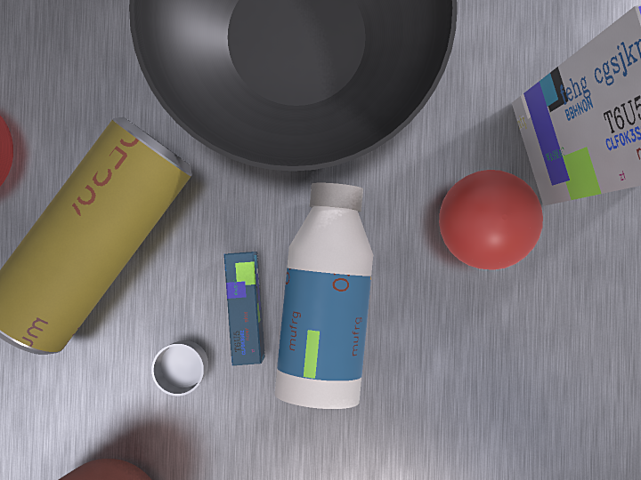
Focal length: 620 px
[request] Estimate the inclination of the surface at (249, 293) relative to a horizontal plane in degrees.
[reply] 1°.
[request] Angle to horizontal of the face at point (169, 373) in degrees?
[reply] 1°.
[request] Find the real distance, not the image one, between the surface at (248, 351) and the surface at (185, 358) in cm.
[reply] 5 cm.
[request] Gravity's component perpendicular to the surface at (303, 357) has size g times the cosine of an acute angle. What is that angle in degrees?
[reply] 24°.
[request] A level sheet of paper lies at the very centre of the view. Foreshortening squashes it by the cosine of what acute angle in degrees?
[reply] 1°.
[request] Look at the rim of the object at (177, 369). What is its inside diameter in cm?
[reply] 3 cm.
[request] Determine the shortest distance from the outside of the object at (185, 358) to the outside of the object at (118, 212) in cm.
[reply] 5 cm.
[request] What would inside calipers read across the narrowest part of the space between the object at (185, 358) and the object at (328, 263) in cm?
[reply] 4 cm.
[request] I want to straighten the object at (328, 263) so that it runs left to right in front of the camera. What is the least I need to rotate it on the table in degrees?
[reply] 84°.
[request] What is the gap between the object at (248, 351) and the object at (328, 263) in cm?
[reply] 1 cm.
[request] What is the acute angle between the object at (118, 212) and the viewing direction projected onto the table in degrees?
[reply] 36°.
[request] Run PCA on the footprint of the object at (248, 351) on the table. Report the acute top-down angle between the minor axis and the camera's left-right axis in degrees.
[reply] 4°.
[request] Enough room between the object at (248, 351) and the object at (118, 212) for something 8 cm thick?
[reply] No.
